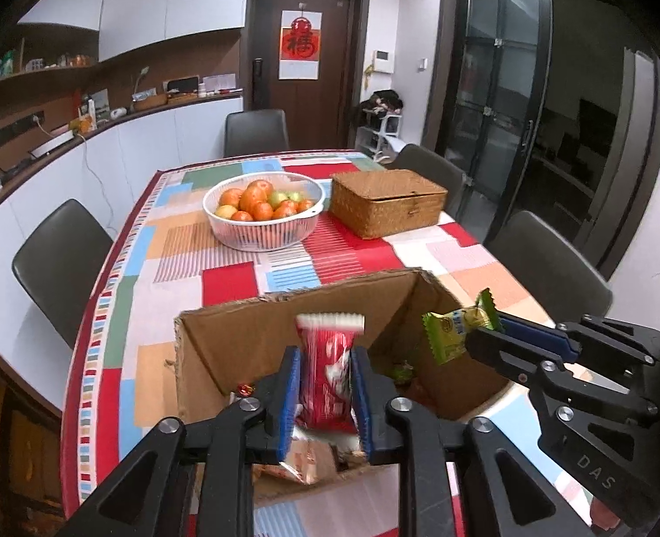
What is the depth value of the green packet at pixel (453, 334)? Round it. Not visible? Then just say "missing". Approximately 14 centimeters.
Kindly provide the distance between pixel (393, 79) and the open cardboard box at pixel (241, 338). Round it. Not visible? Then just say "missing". Approximately 245 centimeters.
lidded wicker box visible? Yes.
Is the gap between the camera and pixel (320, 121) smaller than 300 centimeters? Yes.
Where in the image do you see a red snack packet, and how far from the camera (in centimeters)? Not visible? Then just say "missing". (326, 382), 10 centimeters
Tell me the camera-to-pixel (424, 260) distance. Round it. Approximately 52 centimeters.
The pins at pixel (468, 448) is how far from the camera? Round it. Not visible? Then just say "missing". missing
